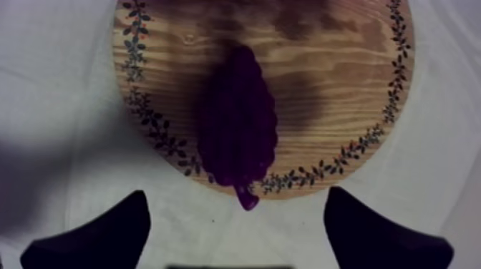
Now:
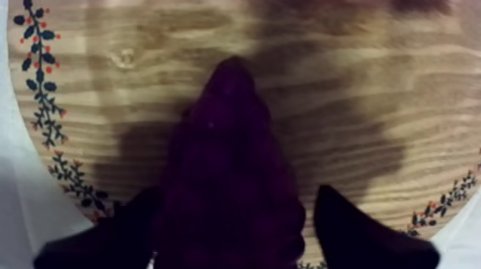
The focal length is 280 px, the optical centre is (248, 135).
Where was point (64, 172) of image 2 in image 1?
[135, 100]
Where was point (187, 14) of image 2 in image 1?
[223, 22]
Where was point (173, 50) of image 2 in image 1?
[214, 38]
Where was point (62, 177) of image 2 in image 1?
[133, 103]
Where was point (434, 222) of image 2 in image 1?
[358, 156]
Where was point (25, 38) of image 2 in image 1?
[129, 16]
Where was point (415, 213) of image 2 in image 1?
[342, 147]
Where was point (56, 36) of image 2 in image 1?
[151, 19]
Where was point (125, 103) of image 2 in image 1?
[184, 62]
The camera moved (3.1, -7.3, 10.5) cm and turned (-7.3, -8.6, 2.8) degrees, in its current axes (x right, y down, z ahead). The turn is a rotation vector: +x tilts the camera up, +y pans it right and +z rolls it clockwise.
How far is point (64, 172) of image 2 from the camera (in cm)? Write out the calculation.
In image 1: (135, 100)
Lens distortion: too large to triangulate
Depth by eye ≈ 11.9 cm
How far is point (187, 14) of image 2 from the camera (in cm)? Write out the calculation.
In image 1: (223, 22)
Lens distortion: too large to triangulate
Depth by eye ≈ 10.3 cm
